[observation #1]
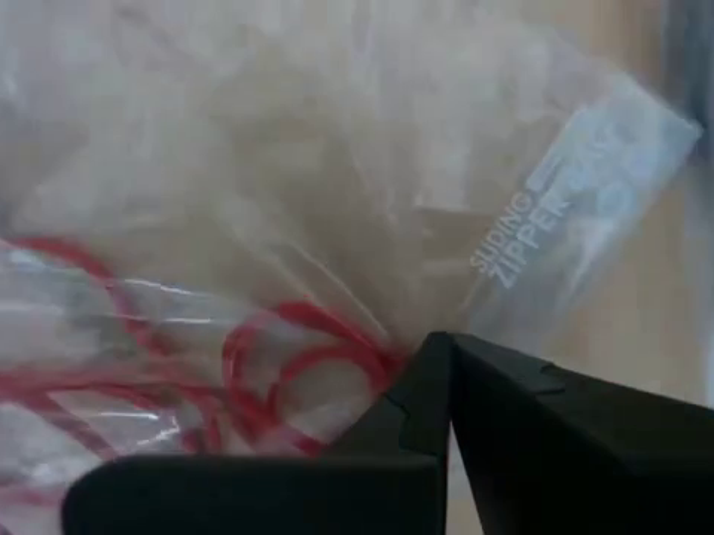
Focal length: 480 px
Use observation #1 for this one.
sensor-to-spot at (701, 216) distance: 10.4 centimeters
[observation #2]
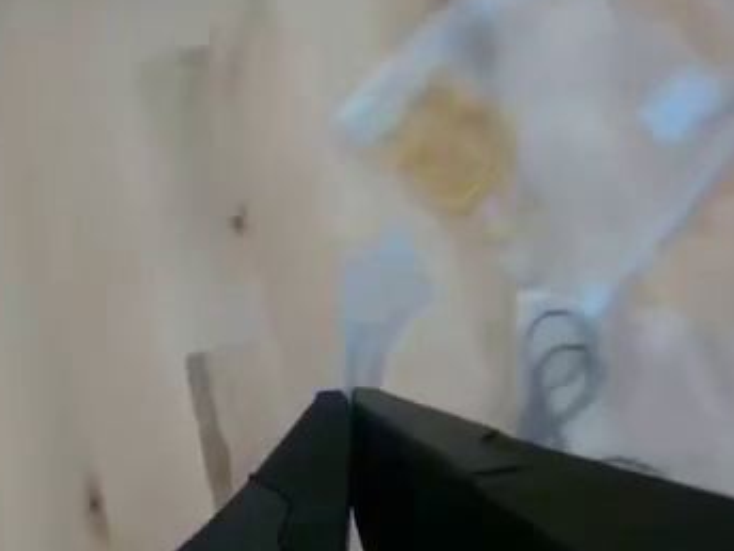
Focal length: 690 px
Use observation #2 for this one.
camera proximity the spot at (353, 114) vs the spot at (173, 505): the spot at (173, 505)
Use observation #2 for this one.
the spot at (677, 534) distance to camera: 5.5 centimeters
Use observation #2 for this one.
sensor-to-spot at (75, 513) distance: 28.0 centimeters
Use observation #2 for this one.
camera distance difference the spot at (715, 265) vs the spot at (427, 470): 26.7 centimeters
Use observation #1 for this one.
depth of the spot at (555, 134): 10.1 centimeters
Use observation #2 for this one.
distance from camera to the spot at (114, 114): 33.7 centimeters
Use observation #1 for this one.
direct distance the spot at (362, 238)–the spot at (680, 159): 7.4 centimeters
